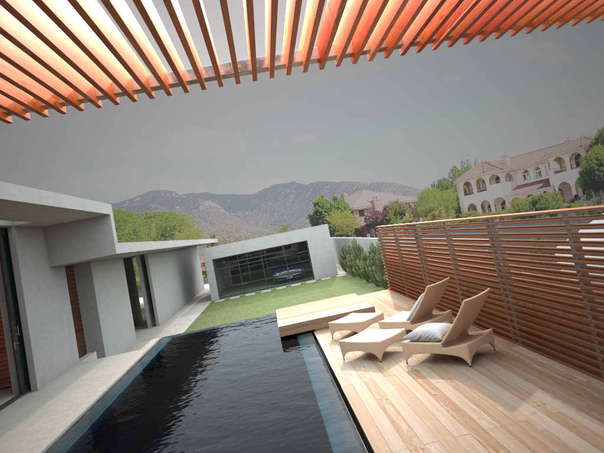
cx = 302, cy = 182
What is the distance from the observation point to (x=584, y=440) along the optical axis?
13.5 feet

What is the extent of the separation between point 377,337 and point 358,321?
1429mm

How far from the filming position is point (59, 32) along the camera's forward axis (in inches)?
94.5

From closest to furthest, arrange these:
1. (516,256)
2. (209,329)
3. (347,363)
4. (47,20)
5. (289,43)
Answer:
(47,20)
(289,43)
(516,256)
(347,363)
(209,329)

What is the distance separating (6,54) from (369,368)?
20.5 feet

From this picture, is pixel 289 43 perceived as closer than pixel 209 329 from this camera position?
Yes

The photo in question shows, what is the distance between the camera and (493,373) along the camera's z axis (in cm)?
604

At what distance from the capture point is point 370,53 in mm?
3394

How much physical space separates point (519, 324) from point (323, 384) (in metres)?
2.72

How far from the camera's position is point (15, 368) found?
10.2 m

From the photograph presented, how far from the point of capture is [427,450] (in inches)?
176

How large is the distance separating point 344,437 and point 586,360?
8.95 feet

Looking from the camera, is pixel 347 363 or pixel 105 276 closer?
pixel 347 363

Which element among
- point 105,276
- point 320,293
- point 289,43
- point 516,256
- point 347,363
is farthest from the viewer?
point 320,293

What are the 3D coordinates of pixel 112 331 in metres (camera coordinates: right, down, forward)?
(-5.55, 4.36, 15.30)

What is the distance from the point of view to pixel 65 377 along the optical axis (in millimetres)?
10904

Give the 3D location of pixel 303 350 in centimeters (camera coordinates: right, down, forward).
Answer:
(3, 294, 916)

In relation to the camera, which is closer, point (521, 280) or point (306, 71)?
point (306, 71)

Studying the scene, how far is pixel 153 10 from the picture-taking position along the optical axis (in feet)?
7.77

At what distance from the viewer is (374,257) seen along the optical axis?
19889 millimetres

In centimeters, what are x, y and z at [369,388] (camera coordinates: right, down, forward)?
(83, 252, 639)

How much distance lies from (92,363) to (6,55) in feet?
37.0

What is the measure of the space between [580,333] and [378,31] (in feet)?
13.7
